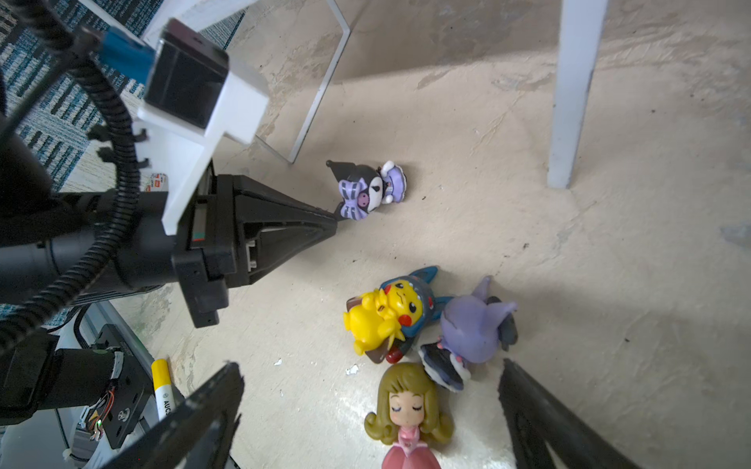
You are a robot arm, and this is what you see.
Along the gripper's pointing direction, the shelf leg at column 569, row 93 lies ahead of the fingertips by 0.060 m.
Measured against the claw, the blonde girl at column 406, row 409 lies right.
With the gripper as reference, the lilac eared toy at column 471, row 328 sits to the right.
Seen from the wrist camera, the yellow blue-hooded toy at column 386, row 317 is offset from the fingertips by 0.011 m to the right.
